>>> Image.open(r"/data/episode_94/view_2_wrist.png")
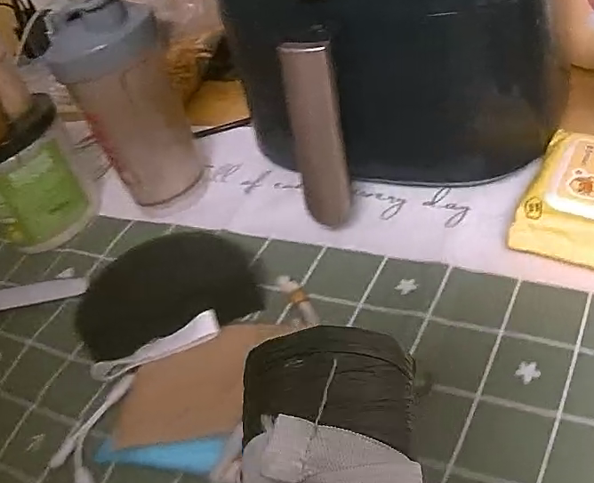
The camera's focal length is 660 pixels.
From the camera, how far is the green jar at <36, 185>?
54.5 centimetres.
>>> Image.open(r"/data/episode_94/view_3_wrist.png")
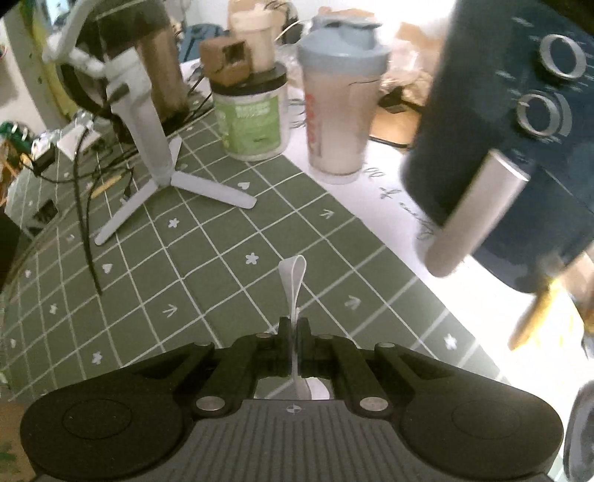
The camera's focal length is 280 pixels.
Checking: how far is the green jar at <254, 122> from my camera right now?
30.5 centimetres.
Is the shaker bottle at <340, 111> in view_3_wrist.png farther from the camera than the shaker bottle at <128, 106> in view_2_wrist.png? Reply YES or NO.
NO.
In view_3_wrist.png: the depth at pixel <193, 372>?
7.0 centimetres.
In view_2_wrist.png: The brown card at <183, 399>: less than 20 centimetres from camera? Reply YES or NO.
NO.
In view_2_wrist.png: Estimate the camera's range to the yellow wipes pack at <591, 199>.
40.6 centimetres.
